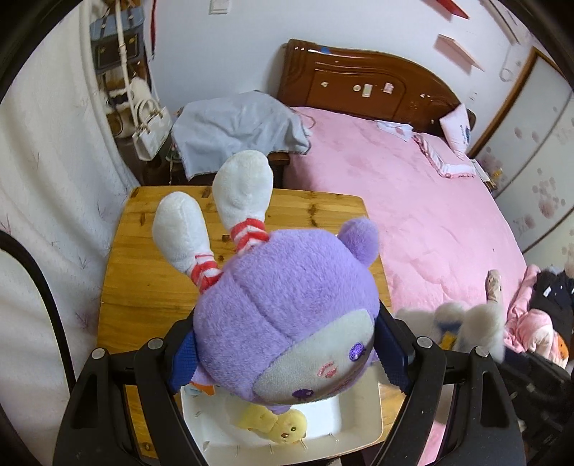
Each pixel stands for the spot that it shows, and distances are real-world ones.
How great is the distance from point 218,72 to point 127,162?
63.1 centimetres

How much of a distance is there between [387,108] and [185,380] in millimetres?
1501

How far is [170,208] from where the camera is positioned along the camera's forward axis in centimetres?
7.3

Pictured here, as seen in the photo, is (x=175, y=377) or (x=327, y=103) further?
(x=327, y=103)

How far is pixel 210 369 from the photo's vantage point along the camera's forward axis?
0.252ft

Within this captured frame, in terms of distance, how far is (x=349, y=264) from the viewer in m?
0.082

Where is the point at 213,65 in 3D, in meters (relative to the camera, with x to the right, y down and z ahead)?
(-0.364, -0.854, 0.782)

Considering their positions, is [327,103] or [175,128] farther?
[327,103]

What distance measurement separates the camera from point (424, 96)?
103.3cm

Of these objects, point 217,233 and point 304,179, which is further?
point 304,179

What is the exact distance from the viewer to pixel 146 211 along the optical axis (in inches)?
18.01

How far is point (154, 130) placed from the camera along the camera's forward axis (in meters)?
0.652

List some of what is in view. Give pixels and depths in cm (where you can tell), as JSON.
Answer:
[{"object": "white tray", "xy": [362, 427]}, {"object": "white plush", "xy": [474, 323]}, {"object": "wooden table", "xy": [144, 272], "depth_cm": 38.7}, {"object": "purple plush toy", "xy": [287, 305], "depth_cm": 7.1}, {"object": "yellow plush chick", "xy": [283, 425], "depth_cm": 25.2}]

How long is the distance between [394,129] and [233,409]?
1512 millimetres

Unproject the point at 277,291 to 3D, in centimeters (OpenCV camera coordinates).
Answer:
(-0.3, 1.7, 7.2)

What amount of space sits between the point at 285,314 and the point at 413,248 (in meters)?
0.795

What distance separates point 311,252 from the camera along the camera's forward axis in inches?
3.13

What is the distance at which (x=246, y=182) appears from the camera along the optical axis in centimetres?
8.2
